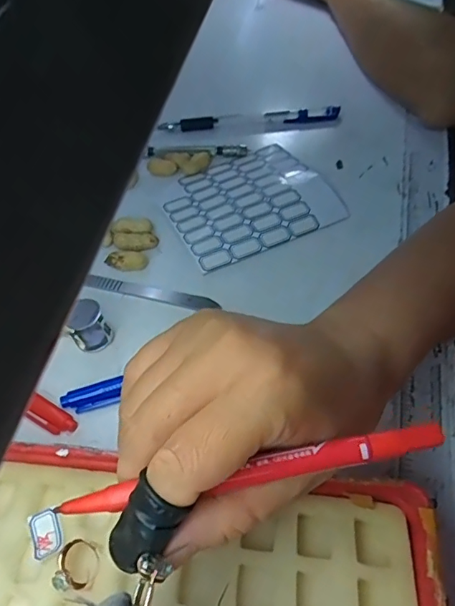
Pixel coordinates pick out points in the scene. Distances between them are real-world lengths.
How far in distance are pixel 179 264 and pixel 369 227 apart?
0.14 metres

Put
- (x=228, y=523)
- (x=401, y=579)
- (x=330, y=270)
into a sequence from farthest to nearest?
(x=330, y=270) > (x=401, y=579) > (x=228, y=523)

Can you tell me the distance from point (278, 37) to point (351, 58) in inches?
6.16

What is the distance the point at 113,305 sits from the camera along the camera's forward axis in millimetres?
333

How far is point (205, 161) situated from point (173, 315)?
15.3cm

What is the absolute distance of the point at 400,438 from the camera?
16.5 centimetres

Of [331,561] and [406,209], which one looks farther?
[406,209]

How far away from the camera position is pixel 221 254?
0.35 meters

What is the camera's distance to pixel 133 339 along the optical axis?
319mm

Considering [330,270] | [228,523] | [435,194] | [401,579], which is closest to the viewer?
[228,523]

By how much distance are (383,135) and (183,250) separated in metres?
0.20

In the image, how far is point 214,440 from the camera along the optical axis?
0.487 ft

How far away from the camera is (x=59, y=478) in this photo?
0.25 m

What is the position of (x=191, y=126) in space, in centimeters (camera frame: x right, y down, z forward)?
(-3.3, -15.8, 45.3)

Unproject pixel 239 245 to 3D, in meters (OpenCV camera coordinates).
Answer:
(0.008, -0.041, 0.353)

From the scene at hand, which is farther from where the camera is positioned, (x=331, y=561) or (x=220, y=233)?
(x=220, y=233)

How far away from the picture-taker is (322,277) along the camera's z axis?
344 millimetres

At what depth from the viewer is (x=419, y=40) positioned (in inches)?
18.41

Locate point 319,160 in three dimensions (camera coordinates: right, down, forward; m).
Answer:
(0.073, -0.114, 0.408)

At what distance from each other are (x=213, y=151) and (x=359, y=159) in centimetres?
12.0

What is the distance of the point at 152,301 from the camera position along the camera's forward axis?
33.4cm

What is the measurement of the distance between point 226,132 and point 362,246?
0.568 ft

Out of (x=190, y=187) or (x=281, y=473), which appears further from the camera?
(x=190, y=187)
